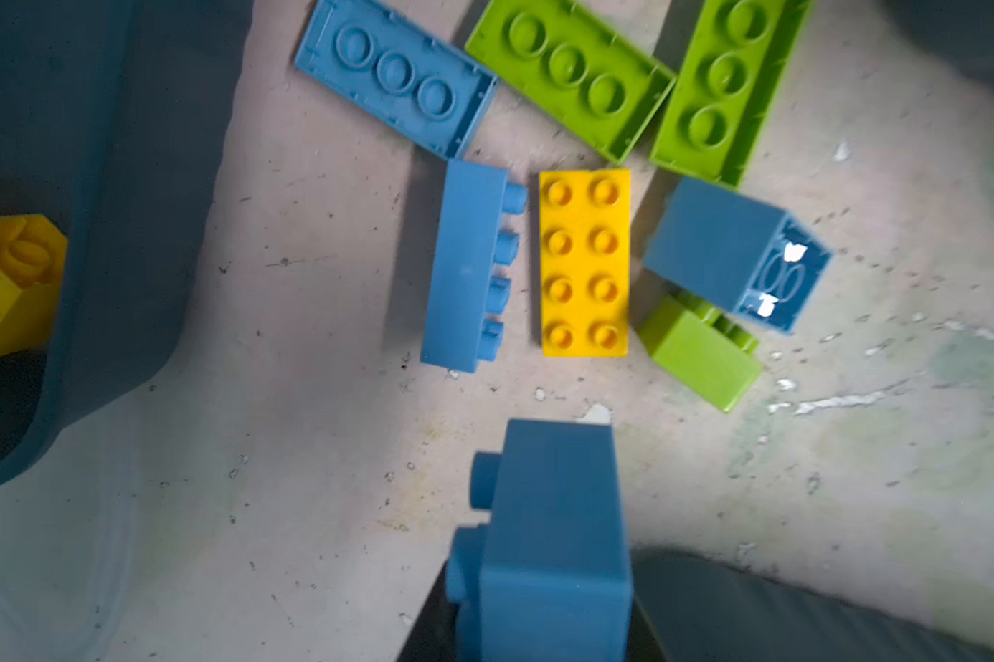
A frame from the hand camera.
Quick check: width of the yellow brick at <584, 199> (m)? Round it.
0.03 m

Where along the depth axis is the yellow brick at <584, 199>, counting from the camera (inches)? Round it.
7 in

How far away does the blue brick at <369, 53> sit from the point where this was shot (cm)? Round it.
16 cm

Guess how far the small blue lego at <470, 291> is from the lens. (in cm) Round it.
16 cm

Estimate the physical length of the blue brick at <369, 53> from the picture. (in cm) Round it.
6 cm

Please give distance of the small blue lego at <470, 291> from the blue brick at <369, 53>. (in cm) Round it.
8 cm

